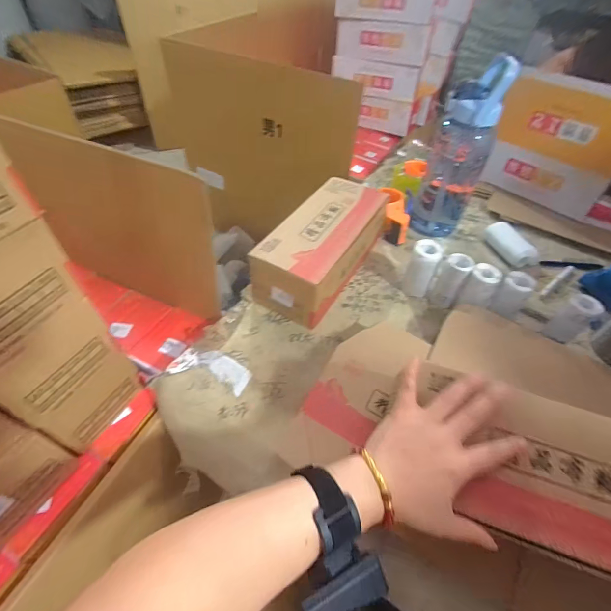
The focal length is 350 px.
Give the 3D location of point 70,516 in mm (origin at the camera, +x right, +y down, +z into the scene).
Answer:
(-308, 276, 455)

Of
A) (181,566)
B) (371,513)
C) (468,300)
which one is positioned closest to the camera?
(181,566)

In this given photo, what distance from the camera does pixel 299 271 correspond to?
21.21 inches

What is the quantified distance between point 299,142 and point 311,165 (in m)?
0.083

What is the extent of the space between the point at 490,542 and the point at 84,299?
0.484 m

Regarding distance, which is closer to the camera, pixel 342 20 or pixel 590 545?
pixel 590 545

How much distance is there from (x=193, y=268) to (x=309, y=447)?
0.376 m

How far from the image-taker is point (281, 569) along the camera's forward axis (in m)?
0.234

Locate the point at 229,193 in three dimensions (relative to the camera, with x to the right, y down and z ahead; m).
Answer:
(-0.263, -0.385, 1.195)

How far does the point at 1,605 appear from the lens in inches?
15.17

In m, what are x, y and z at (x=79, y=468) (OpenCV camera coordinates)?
(-0.316, 0.227, 0.485)

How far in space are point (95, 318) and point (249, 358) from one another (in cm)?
22.3

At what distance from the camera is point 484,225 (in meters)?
0.826

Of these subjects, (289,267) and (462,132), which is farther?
(462,132)

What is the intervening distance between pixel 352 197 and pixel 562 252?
1.971 ft

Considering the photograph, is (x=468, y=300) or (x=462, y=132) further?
(x=462, y=132)

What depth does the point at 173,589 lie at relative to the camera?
196 millimetres

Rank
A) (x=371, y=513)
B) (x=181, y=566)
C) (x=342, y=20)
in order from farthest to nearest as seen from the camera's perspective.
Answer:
(x=342, y=20) > (x=371, y=513) > (x=181, y=566)

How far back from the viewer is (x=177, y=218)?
23.26 inches

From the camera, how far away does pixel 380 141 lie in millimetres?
1410

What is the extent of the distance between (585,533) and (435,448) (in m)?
0.150

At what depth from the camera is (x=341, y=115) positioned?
1.044 m

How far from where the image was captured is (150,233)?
0.607 metres
